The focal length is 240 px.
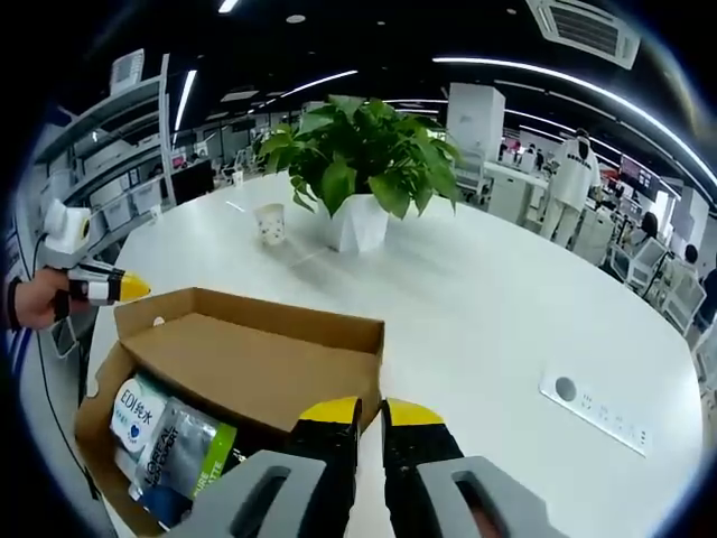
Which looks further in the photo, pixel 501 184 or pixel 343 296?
pixel 501 184

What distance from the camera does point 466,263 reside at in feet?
1.515

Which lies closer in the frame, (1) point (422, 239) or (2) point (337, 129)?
(2) point (337, 129)

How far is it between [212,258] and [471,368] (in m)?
0.556

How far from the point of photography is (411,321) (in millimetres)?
329

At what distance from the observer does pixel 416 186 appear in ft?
1.271

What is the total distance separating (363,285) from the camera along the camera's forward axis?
15.42 inches

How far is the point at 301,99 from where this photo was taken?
171.47 inches

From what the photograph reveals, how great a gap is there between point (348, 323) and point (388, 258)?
0.236 m

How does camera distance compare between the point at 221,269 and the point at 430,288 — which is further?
the point at 221,269

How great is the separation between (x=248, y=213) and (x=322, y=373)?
0.692 metres

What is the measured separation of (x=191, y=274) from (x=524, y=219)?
133.11 inches

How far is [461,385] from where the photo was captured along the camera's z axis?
246 millimetres

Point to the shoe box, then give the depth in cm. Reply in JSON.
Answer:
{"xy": [223, 392], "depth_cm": 14.3}

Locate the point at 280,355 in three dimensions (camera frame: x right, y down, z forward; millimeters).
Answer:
(-94, 69, 228)

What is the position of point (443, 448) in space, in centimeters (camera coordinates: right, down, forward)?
(2.4, 5.4, 6.4)

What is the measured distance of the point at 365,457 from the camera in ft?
0.594

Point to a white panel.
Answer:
[594,409]

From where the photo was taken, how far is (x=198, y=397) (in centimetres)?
13.4

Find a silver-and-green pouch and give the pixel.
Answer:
[185, 450]
